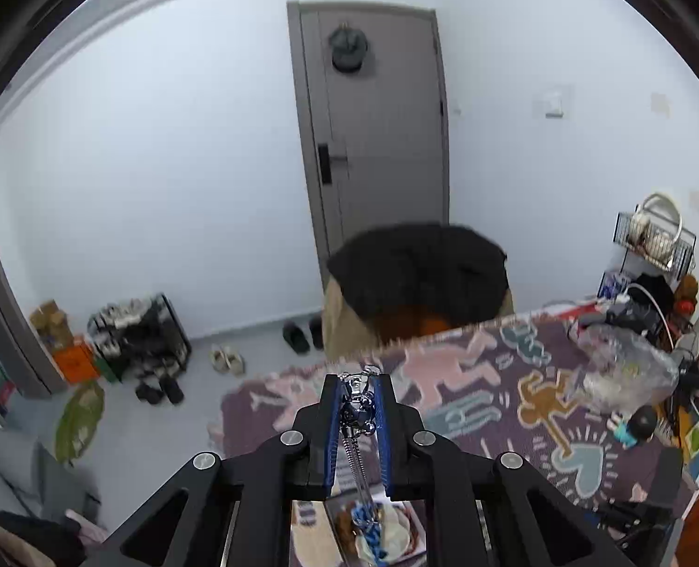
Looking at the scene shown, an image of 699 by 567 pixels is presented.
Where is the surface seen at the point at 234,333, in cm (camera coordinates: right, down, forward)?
(-77.8, 32.9, 181.4)

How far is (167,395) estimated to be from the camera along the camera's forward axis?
4.436 feet

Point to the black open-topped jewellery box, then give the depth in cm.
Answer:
(376, 534), 23.6 cm

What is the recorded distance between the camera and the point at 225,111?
1.21 m

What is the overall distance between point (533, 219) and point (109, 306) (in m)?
2.40

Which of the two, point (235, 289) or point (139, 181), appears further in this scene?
point (235, 289)

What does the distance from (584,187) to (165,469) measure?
2.19 metres

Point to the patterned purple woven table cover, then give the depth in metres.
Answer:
(470, 395), 0.452 metres

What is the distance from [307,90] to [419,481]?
1632mm

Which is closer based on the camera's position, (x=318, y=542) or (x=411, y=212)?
(x=318, y=542)

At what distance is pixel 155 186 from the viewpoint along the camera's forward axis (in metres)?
1.27

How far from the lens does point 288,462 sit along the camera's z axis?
2.58 inches

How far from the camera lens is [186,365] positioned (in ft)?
5.33

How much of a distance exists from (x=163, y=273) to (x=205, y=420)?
35.64 inches

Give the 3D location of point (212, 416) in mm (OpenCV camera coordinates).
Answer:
(-743, 694, 1286)

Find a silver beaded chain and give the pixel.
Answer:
(356, 455)

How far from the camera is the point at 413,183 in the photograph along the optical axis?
164.9 cm

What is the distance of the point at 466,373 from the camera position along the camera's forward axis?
496 mm

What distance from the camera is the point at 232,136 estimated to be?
128.6 cm

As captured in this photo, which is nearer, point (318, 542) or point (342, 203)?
point (318, 542)
